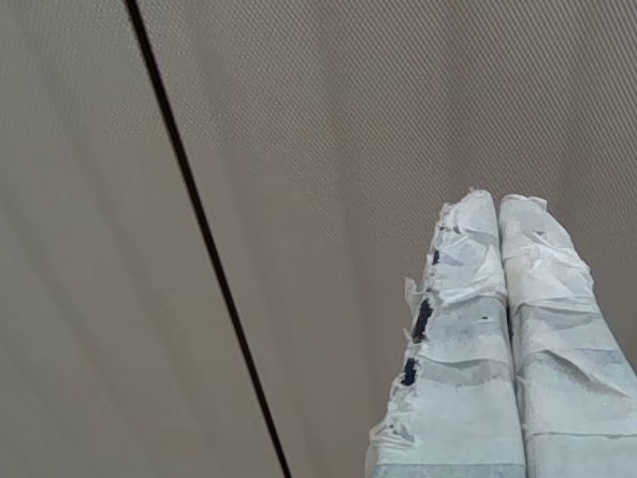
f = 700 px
Tell me how far into the scene the point at (333,318) sits, measured from the camera. Report lengths in metres. Just the number.
Answer: 0.324
Tell me how far into the scene the point at (233,438) sits, measured from the camera. Report lengths in metres. Just the number.
Answer: 0.407
Tell me how far into the scene the point at (155,162) sits, measured from the camera. Report lengths in metres. Just the number.
Answer: 0.278
Tell me how far into the scene the point at (100,259) sits, measured from the camera. Report lengths in metres. Just the number.
Answer: 0.318
